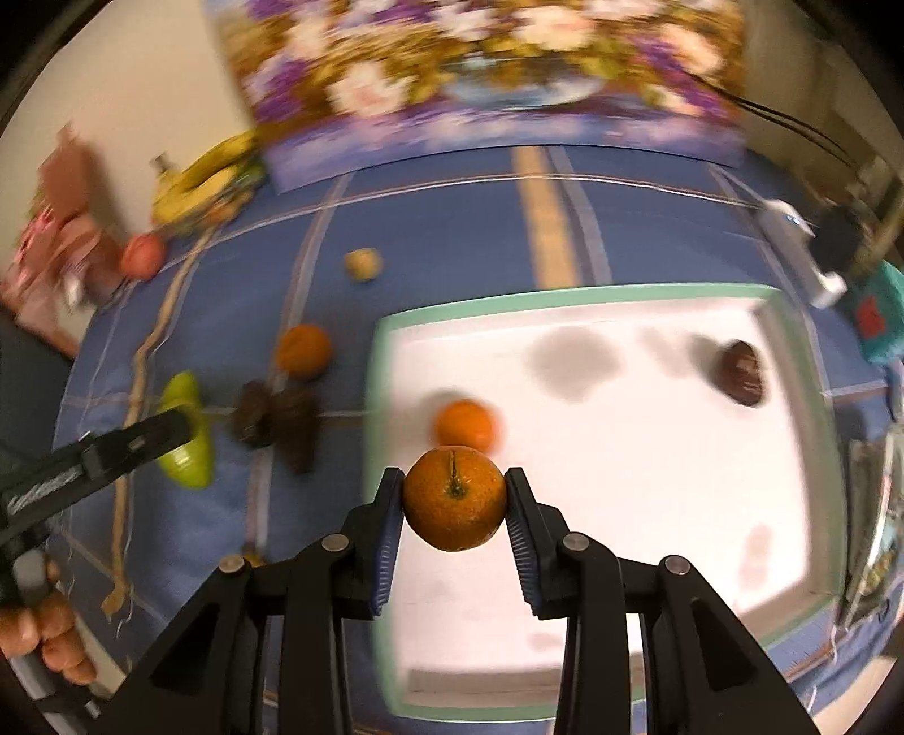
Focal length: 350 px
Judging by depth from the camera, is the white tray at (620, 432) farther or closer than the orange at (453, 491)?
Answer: Farther
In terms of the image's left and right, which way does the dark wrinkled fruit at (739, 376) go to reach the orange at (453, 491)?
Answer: Left
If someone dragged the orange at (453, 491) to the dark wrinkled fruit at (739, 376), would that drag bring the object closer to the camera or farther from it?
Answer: Farther
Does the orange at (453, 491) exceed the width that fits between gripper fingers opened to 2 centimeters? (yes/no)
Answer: Yes
